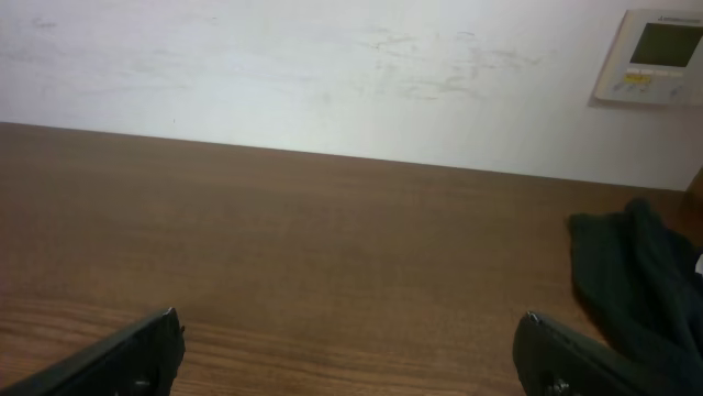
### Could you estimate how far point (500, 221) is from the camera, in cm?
It's 47.4 cm away.

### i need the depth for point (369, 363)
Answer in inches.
10.8 in.

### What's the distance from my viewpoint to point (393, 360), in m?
0.279 m, roughly.

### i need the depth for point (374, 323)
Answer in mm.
Roughly 310 mm.

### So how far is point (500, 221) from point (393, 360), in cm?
I get 27.3 cm.

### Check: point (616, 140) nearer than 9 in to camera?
nope

